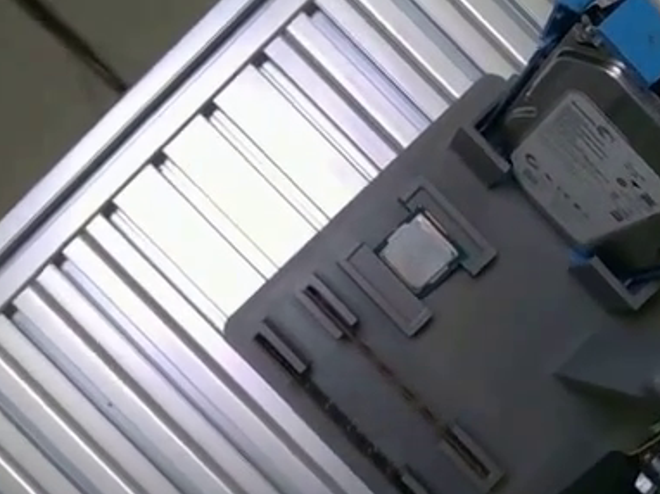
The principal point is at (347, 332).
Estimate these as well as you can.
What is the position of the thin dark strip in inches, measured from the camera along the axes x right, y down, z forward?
[1.3, 1.4, 14.6]
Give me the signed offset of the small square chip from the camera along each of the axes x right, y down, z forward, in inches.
[1.4, -1.7, 14.3]
